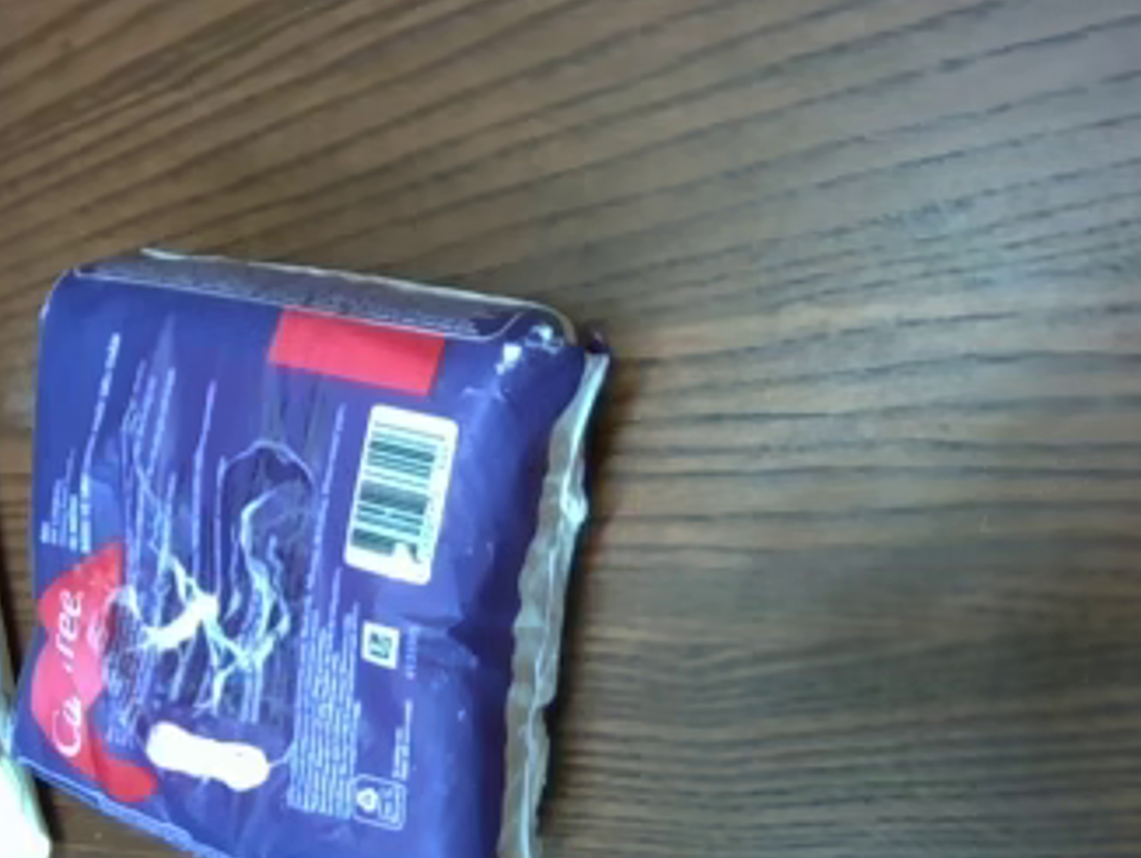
### How wide must the gripper open to fit around the barcode @ [407, 439]? Report lengths in millimetres.
17 millimetres

### Measure the barcode @ [407, 439] for me, longest side.
Options: 32 millimetres | 7 millimetres | 12 millimetres | 20 millimetres
32 millimetres

### Estimate the distance from the camera to the barcode @ [407, 439].
Options: 315 millimetres | 225 millimetres
225 millimetres

